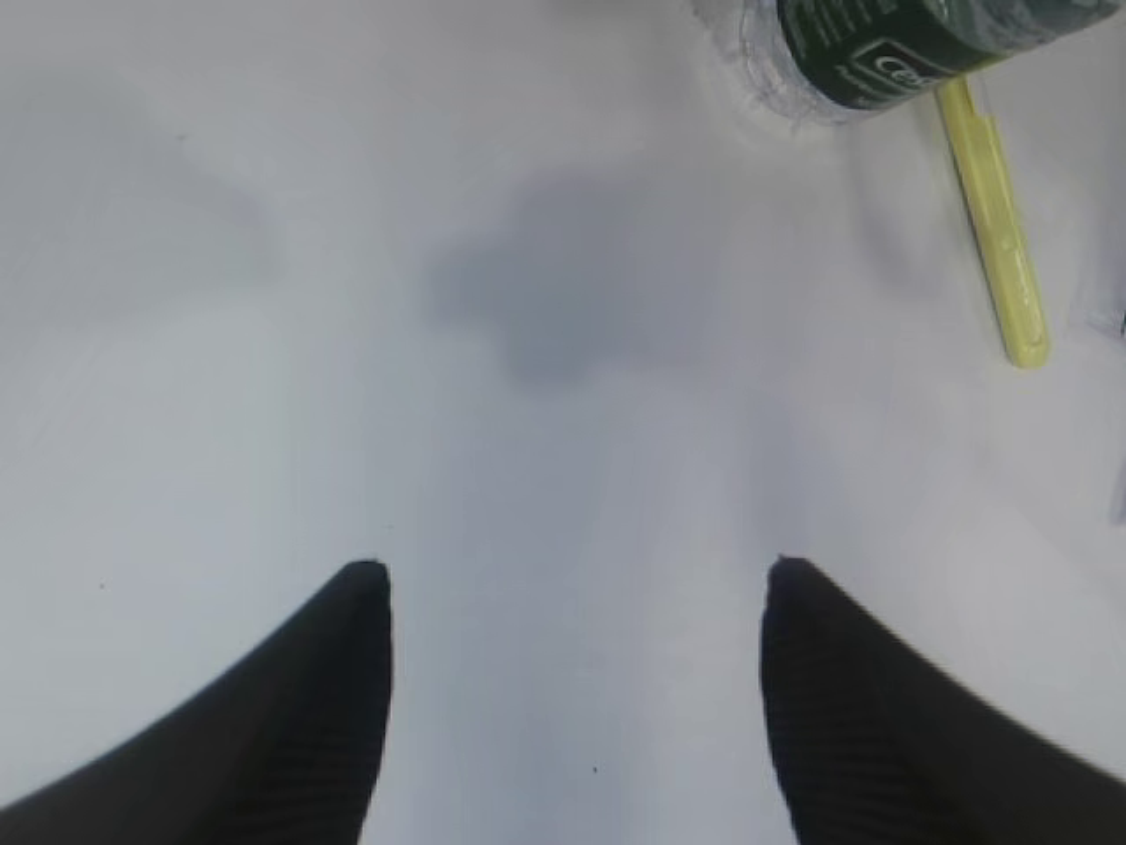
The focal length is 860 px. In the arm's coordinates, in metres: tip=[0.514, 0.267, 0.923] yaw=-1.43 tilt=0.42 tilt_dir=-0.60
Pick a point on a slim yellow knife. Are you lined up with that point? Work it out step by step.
Slim yellow knife: pixel (975, 139)
Going straight down, the gripper lands at: (434, 473)
Error right in the image ≈ 0.180 m
Error up in the image ≈ 0.107 m
Image right, in the arm's axes = (cos(yaw), sin(yaw)) = (cos(-1.43), sin(-1.43)) = (0.140, -0.990)
Image up, in the arm's axes = (-sin(yaw), cos(yaw)) = (0.990, 0.140)
Move = error right × image right + error up × image up = 0.180 × (0.140, -0.990) + 0.107 × (0.990, 0.140) = (0.131, -0.163) m
New position = tip + move = (0.514, 0.267) + (0.131, -0.163) = (0.645, 0.104) m
Length of the move = √(0.131² + (-0.163)²) = 0.209 m
Lined up (within 0.02 m)? 0.209 ≥ 0.02, so no
